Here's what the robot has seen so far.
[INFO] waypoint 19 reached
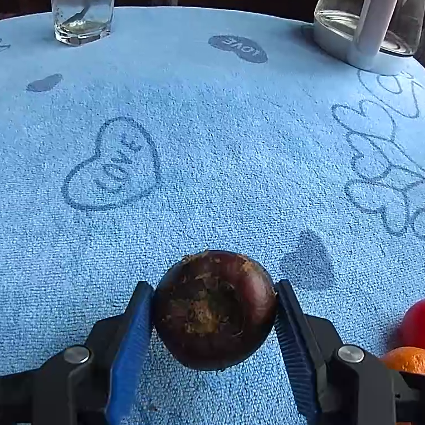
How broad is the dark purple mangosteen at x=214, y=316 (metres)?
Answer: 0.042
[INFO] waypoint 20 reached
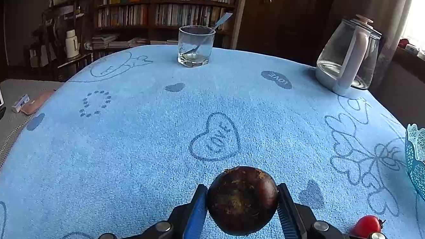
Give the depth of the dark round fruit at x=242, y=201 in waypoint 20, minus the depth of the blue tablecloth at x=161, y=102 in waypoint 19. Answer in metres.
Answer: -0.152
